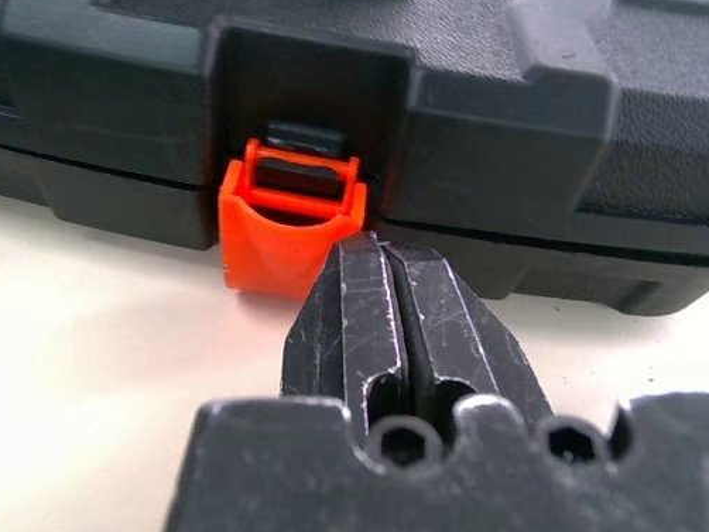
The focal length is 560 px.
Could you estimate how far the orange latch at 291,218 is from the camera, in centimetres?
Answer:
11.6 centimeters
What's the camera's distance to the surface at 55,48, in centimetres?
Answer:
9.7 centimeters
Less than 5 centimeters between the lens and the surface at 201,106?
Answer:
no
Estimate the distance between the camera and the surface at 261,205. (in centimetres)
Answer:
11.4 centimeters
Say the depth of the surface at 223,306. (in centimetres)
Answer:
13.1 centimeters
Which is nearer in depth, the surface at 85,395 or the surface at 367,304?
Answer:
the surface at 367,304
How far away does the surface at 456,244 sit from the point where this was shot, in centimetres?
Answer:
12.4 centimeters
